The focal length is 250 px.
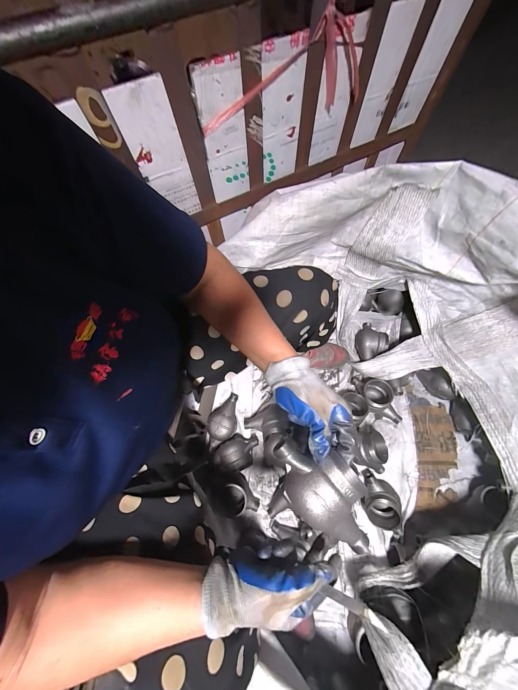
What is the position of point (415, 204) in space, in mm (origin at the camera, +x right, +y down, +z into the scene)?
(362, -326, 581)

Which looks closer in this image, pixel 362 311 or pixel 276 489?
pixel 276 489

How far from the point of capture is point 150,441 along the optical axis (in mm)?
373

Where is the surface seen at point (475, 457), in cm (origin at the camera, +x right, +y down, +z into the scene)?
(60.9, 31.6, 70.7)

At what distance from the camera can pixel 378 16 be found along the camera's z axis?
0.46 metres

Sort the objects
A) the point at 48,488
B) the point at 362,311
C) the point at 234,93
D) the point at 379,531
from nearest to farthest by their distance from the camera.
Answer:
the point at 48,488, the point at 234,93, the point at 379,531, the point at 362,311

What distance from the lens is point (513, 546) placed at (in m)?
0.48

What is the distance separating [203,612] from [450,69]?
114.3cm

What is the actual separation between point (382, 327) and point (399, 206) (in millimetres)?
358

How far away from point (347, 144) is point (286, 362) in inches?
27.45

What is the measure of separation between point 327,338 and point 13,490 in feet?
1.91

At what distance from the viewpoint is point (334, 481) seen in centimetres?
29.1

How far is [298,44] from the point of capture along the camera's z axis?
449 mm

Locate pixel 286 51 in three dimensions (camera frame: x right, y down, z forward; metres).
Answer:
(0.048, -0.515, 0.441)

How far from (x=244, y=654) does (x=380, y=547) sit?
18.22 inches

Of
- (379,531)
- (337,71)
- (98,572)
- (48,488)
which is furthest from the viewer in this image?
(379,531)

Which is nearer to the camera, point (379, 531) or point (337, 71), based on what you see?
point (337, 71)

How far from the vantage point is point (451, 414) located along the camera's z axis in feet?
2.42

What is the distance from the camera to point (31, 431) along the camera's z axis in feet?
0.59

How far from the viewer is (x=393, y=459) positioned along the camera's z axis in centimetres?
69.6

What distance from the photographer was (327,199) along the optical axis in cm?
55.4

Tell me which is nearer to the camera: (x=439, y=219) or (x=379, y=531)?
(x=439, y=219)

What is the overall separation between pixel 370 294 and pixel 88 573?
2.849 feet
